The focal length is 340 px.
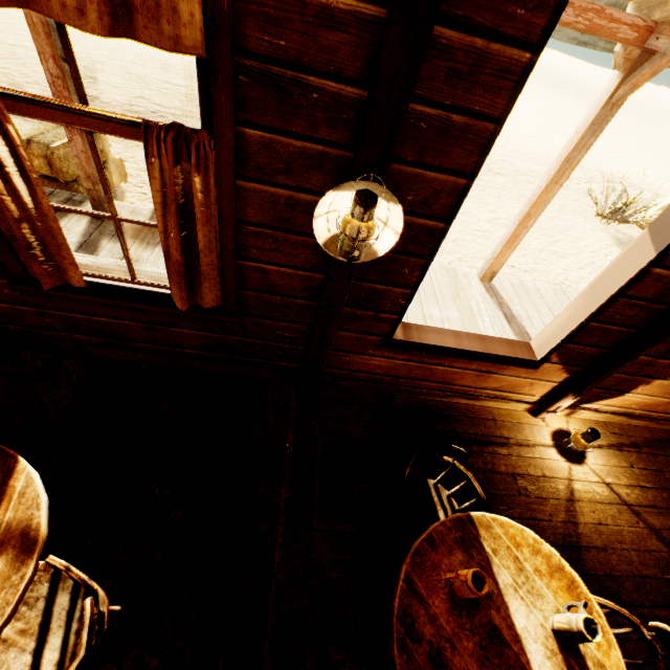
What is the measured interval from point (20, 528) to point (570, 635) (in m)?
2.37

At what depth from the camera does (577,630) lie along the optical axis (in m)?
1.42

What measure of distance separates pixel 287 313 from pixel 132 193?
4346mm

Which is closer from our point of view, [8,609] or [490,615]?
[8,609]

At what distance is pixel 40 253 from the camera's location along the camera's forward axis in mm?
2012

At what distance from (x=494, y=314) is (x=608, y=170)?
12.1 meters

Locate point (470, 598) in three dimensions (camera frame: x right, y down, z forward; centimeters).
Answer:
(63, 122, 155)

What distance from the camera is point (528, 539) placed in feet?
5.84

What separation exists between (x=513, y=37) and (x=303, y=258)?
1.35m

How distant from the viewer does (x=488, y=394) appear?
3207 millimetres

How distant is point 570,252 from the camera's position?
693cm

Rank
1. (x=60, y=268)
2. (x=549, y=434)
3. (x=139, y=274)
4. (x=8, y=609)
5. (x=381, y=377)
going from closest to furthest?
(x=8, y=609), (x=60, y=268), (x=139, y=274), (x=381, y=377), (x=549, y=434)

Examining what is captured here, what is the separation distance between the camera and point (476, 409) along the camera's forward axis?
328 centimetres

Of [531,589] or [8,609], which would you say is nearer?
[8,609]

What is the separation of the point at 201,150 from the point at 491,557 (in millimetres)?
2456

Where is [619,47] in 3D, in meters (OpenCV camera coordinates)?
(2.45, -2.48, 2.89)

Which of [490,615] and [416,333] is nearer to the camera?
[490,615]

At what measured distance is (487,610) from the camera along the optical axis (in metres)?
1.54

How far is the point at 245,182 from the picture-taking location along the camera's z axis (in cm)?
171

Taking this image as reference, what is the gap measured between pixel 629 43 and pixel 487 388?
3.13m

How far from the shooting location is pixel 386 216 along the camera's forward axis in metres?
1.70

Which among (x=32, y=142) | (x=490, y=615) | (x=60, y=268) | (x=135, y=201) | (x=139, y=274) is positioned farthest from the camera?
(x=135, y=201)

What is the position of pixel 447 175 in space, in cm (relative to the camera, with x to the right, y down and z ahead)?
(56, -80, 167)
